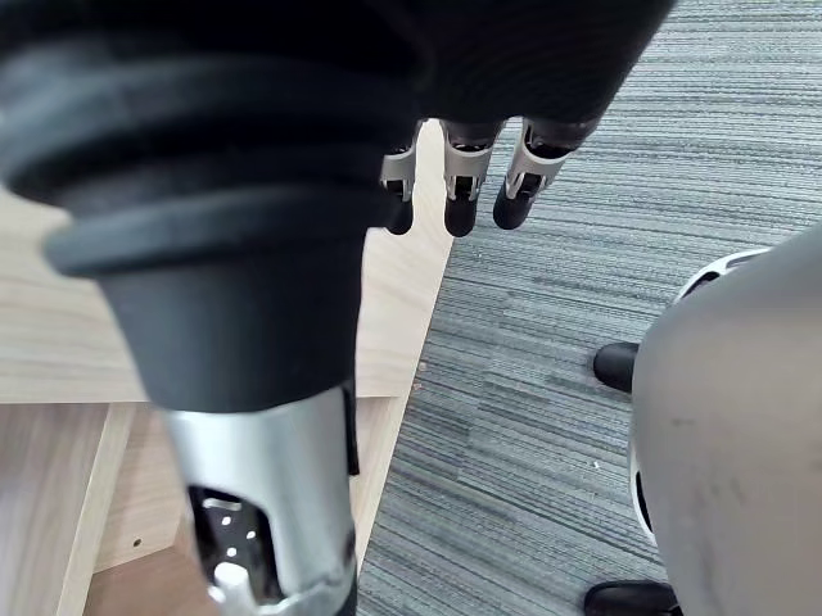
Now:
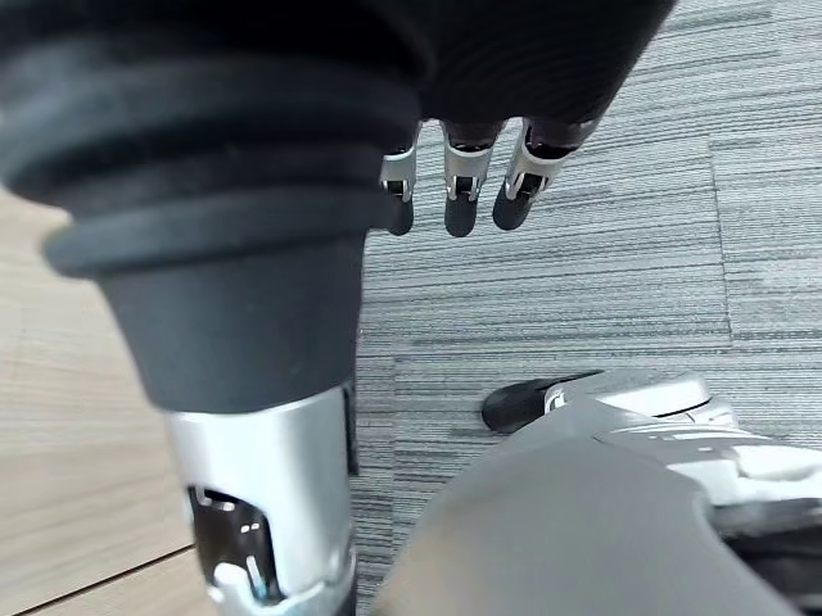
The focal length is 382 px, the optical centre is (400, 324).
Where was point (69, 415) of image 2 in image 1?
hidden
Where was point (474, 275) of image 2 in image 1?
[623, 220]
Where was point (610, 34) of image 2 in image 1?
on the gripper
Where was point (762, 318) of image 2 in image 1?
out of view
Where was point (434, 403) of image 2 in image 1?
[539, 345]
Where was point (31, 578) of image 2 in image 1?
hidden
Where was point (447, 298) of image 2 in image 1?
[583, 240]
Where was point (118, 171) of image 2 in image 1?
on the gripper
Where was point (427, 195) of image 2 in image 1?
hidden
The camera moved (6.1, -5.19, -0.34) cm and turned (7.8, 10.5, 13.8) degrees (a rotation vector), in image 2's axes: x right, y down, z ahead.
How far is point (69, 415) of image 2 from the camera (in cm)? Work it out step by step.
Match in image 1: hidden, so can't triangulate
Depth ~ 26.2 cm
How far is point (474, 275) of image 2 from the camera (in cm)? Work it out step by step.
Match in image 1: (623, 220)
Lens distortion: small
With the camera's turn undone = (623, 220) rotated by (-7.8, -10.5, -13.8) degrees = (511, 243)
Shift in x = 511 - 474 = 37 px
Pixels from centre = 511 - 400 = 111 px
Depth = (focal length * move right - pixels from centre * move ahead) / shift = (382 * 6.1 - 111 * (-0.34)) / 37 = (2330.2 - (-37.74)) / 37 = 2367.94 / 37 = 64.0 cm
